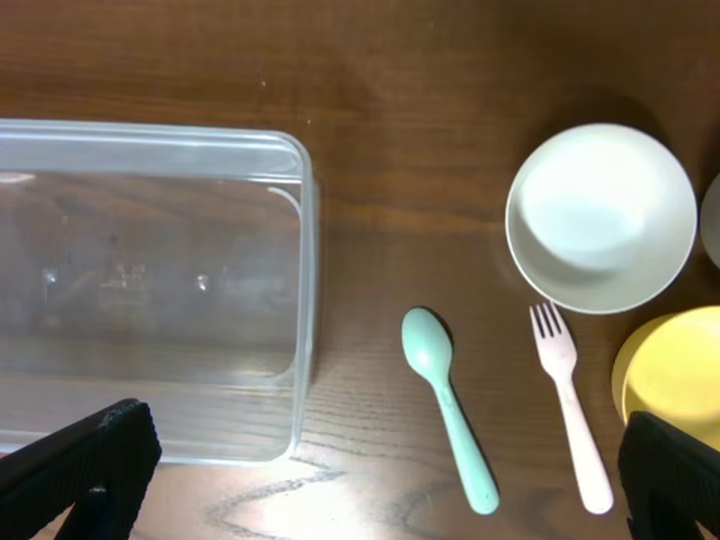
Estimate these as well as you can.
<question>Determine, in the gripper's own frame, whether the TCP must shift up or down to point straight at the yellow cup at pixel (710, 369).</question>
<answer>down</answer>
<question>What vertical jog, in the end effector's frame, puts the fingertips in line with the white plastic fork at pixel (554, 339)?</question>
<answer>down by 11.9 centimeters</answer>
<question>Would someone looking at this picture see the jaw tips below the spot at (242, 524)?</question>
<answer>no</answer>
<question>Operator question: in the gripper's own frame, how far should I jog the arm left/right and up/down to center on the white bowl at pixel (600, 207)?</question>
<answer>right by 15.6 centimeters, down by 3.4 centimeters</answer>
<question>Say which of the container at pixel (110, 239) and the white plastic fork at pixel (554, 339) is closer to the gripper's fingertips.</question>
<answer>the white plastic fork</answer>
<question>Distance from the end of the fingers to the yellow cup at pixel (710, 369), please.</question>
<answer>about 34.9 centimeters</answer>
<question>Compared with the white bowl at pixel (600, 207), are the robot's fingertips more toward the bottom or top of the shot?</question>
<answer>bottom</answer>
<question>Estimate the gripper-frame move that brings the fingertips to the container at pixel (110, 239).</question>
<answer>left by 20.7 centimeters, down by 6.1 centimeters, forward by 26.9 centimeters</answer>
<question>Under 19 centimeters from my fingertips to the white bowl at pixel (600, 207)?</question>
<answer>no</answer>
